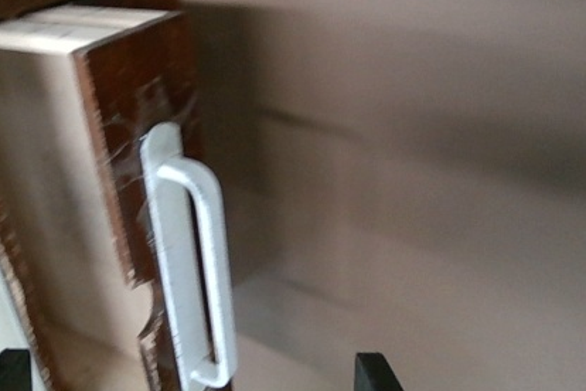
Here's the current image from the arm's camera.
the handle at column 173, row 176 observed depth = 30.8 cm
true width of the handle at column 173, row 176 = 4.2 cm
